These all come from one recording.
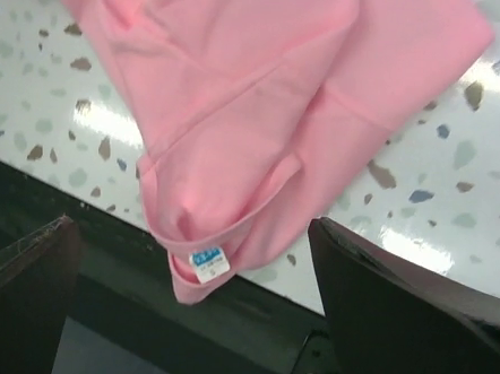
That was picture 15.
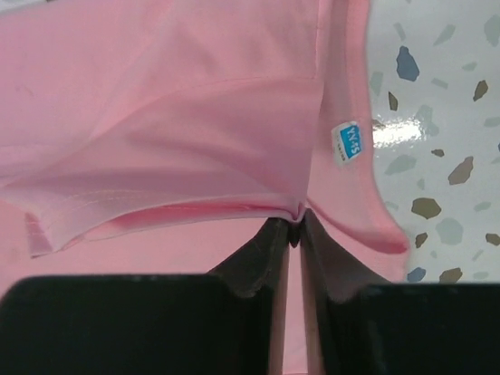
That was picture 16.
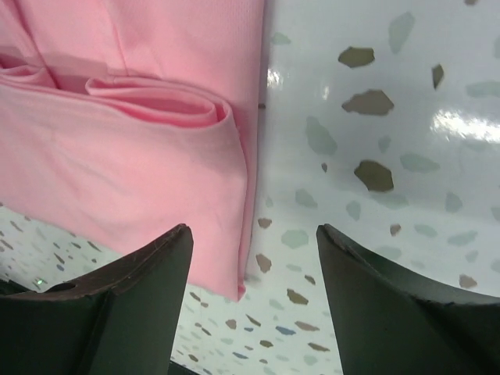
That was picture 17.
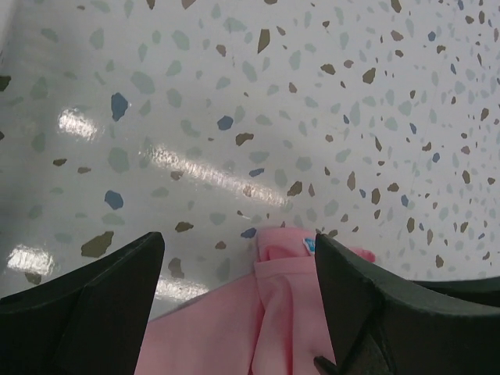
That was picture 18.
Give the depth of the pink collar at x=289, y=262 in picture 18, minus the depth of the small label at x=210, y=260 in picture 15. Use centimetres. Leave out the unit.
-7.2
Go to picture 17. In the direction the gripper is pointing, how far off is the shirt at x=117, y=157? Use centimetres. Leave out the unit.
6.0
